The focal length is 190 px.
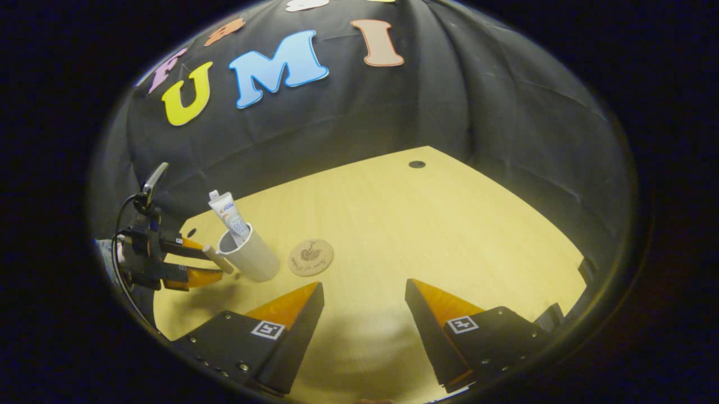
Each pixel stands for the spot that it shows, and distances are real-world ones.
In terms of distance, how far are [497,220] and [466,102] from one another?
54.5 cm

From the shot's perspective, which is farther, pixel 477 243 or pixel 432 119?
pixel 432 119

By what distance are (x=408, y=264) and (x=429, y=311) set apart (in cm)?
15.3

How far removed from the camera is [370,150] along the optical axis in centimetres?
61.5

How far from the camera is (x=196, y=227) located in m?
0.454

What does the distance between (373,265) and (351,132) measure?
50.7cm

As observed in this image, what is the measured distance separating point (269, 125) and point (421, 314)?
65.5cm

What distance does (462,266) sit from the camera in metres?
0.223

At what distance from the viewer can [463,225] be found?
284 mm

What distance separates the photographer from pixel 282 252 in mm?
313

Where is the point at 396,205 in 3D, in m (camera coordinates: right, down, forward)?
(0.086, -0.034, 0.368)

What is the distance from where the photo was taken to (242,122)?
0.452 metres

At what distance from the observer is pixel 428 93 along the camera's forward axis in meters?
0.489

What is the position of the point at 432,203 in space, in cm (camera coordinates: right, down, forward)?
(15.8, -3.8, 35.2)

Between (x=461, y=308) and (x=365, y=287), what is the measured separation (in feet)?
0.506

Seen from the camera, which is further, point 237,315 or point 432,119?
point 432,119

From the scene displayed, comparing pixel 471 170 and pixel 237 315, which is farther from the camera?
pixel 471 170

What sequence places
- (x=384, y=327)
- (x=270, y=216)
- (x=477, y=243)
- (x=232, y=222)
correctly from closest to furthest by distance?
1. (x=384, y=327)
2. (x=232, y=222)
3. (x=477, y=243)
4. (x=270, y=216)

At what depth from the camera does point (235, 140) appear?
18.99 inches

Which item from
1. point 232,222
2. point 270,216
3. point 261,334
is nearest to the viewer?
point 261,334

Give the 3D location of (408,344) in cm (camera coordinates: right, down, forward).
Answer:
(6.0, 15.9, 15.5)

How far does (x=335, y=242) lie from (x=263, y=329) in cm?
24.5

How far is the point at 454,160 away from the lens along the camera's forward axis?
496mm
